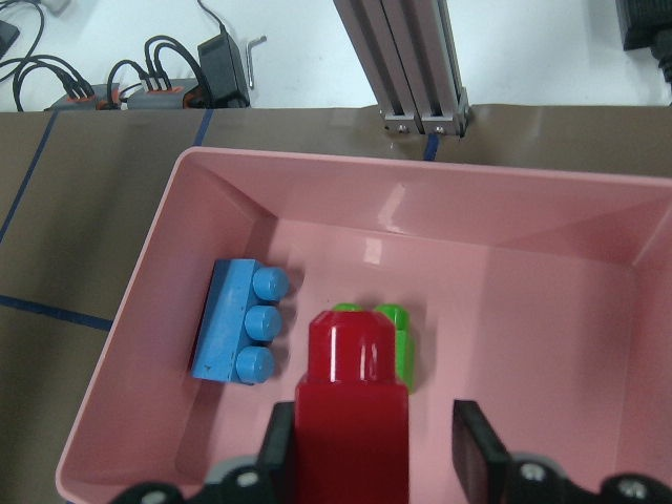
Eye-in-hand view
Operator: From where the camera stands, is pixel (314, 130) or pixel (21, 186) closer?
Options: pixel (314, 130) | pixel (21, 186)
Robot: pixel (314, 130)
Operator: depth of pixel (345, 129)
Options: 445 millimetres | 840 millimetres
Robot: 445 millimetres
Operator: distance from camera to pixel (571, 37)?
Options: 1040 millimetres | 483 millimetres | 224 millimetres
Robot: 483 millimetres
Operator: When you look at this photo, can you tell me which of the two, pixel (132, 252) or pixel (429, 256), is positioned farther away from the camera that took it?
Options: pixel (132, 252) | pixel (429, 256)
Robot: pixel (132, 252)
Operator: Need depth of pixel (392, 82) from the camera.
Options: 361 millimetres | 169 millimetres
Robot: 361 millimetres
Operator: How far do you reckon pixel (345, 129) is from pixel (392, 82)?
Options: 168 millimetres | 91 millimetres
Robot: 91 millimetres
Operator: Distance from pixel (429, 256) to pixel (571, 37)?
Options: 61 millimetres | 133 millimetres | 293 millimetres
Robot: 293 millimetres
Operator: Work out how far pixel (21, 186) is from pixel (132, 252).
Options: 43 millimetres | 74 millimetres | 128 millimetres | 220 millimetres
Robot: 220 millimetres
